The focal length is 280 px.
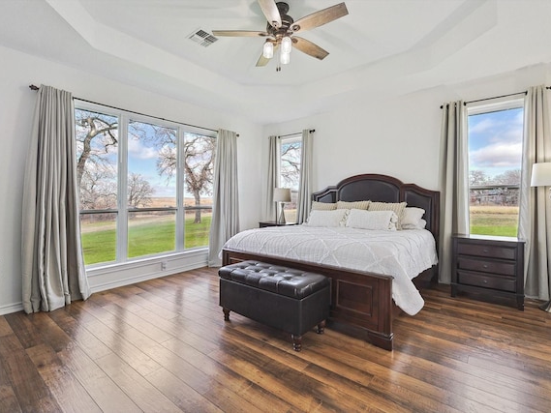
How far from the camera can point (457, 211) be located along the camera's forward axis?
3.83 meters

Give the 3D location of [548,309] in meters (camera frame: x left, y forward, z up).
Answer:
(-2.94, 3.01, -1.10)

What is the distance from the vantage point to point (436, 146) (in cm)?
409

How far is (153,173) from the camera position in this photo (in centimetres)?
445

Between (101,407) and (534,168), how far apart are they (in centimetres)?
447

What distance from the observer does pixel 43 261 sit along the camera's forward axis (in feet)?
10.1

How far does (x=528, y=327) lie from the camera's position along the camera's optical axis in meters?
2.65

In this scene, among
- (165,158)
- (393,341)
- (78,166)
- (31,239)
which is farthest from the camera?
(165,158)

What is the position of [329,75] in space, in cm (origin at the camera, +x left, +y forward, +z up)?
(-85, 438, 204)

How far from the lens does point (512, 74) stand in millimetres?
3546

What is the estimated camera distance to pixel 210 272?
4.71 meters

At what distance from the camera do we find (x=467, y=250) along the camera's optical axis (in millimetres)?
3376

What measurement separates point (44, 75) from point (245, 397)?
397 cm

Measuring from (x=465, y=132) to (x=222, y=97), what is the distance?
3.61m

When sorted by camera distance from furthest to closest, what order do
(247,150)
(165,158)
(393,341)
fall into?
(247,150) > (165,158) > (393,341)

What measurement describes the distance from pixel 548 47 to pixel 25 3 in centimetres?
504

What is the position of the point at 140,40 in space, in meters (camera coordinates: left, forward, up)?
(1.64, 3.42, 2.03)

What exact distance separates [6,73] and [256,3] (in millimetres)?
2769

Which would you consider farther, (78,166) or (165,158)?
(165,158)

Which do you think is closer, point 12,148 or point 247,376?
point 247,376

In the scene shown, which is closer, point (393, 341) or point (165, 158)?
point (393, 341)

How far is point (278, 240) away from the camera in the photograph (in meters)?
3.03

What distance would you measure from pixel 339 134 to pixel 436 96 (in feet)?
5.14
